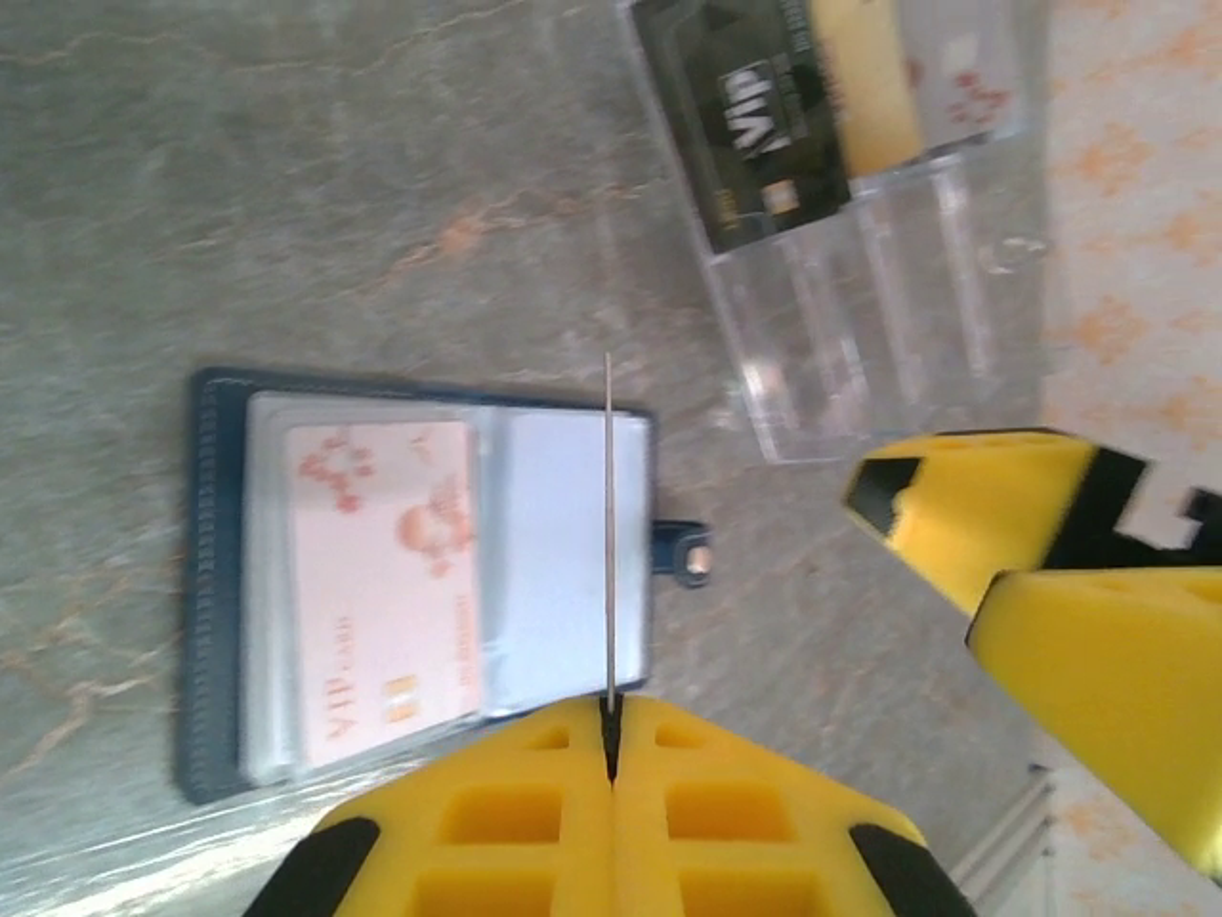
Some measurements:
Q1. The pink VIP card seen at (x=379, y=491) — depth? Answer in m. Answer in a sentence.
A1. That's 0.199 m.

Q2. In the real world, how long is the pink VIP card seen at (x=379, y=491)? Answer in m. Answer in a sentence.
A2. It's 0.085 m long.

